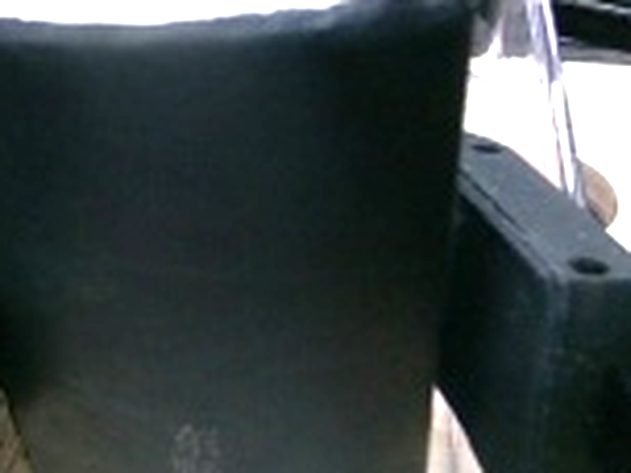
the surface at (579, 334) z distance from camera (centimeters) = 7.8
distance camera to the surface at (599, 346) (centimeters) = 7.9
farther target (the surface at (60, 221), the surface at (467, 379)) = surface at (467, 379)
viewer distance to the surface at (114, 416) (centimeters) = 7.6
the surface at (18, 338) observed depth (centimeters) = 7.4
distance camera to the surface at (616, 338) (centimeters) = 7.9
